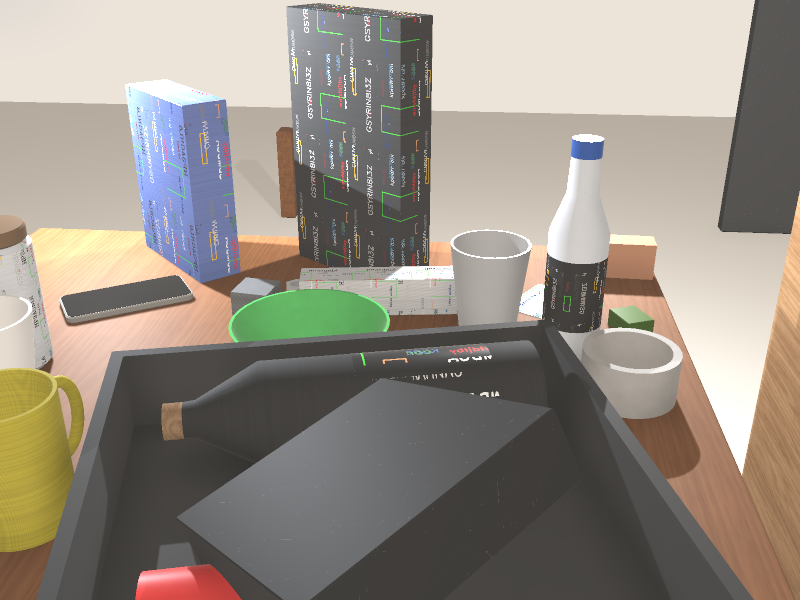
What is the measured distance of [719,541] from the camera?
63.7cm

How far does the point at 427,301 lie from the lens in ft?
3.222

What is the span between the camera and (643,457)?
607 millimetres

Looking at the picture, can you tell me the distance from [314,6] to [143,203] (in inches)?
14.01

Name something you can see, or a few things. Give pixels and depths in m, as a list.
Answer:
- mug [35, 455]: 0.609 m

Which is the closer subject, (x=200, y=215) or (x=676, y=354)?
(x=676, y=354)

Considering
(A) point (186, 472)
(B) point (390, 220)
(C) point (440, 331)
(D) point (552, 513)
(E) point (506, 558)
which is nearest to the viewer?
(E) point (506, 558)

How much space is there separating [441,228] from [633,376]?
8.630ft

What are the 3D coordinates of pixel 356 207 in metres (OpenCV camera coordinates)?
(-0.053, -0.113, 1.049)

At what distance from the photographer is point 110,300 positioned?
100.7cm

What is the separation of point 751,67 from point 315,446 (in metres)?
2.999

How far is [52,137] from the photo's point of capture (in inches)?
185.14

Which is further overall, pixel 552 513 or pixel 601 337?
pixel 601 337

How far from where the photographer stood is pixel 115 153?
439.9 cm

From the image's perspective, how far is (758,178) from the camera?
3.238m

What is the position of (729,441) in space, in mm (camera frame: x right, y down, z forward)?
(785, 337, 2037)

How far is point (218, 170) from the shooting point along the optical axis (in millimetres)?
1034

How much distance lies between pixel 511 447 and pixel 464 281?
0.459m
